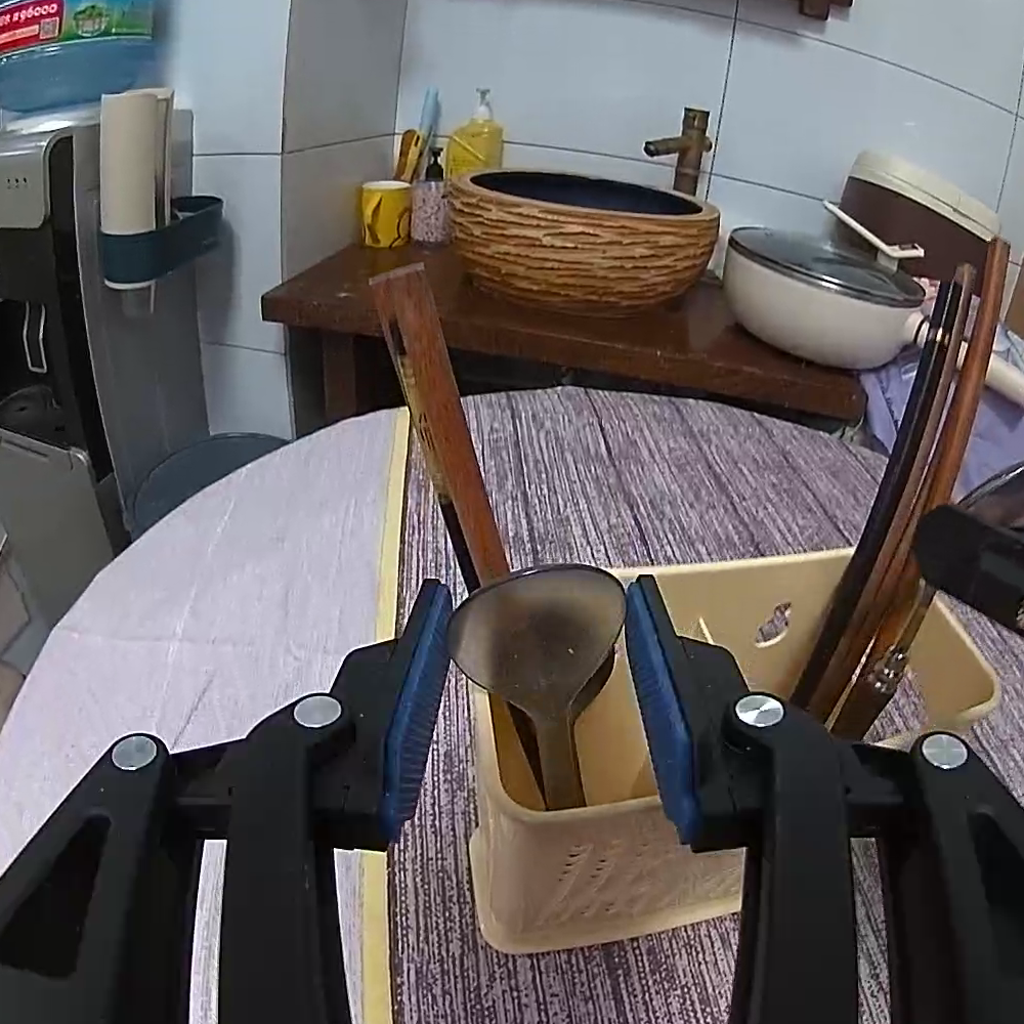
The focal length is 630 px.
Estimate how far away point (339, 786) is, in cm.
6.6
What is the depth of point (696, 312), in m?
0.86
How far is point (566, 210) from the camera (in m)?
0.69
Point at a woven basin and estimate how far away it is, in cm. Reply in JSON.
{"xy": [583, 233], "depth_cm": 70.2}
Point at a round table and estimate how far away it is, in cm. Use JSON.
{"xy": [215, 561], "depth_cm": 34.5}
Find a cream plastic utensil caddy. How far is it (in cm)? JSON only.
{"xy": [623, 867], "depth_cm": 13.1}
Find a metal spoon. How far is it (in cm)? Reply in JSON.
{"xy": [534, 645], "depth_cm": 11.7}
